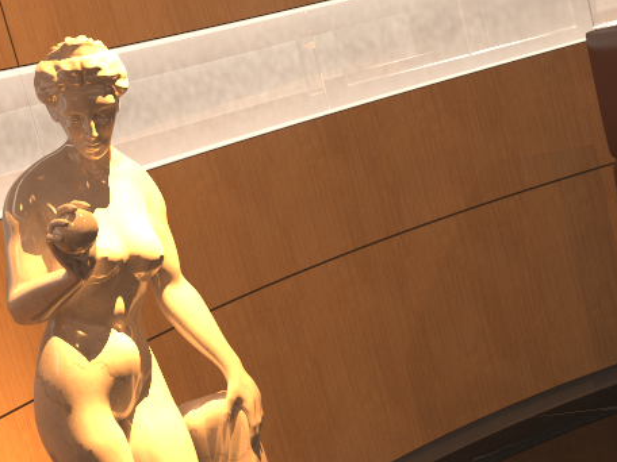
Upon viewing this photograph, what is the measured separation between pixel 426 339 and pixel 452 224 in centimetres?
47

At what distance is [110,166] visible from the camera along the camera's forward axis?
2.82 meters

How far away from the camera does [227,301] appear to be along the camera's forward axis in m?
4.12

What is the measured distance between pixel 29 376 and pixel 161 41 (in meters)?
1.27

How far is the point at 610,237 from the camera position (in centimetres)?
507

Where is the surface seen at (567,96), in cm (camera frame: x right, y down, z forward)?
(105, -54, 497)

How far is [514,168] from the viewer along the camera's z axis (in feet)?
16.1

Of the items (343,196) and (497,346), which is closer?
(343,196)

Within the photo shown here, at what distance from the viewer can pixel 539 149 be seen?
4945 mm

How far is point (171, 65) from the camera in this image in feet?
13.2

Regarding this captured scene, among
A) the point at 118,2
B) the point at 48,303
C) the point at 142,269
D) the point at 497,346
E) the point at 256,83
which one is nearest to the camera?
the point at 48,303

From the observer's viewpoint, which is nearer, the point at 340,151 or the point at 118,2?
the point at 118,2

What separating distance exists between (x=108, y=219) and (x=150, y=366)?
39cm

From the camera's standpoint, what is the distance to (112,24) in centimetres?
385

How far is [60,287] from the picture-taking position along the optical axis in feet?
8.28

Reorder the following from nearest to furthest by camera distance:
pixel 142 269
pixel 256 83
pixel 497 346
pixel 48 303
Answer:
pixel 48 303
pixel 142 269
pixel 256 83
pixel 497 346

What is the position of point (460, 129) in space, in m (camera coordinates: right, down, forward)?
(0.60, -0.40, 4.80)

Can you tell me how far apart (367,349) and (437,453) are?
23.4 inches

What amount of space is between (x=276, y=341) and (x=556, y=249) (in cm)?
139

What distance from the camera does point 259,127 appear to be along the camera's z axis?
4286 mm

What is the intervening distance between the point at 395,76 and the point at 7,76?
66.9 inches

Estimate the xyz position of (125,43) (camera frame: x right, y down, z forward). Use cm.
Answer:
(-59, -60, 389)

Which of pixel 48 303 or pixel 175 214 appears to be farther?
pixel 175 214
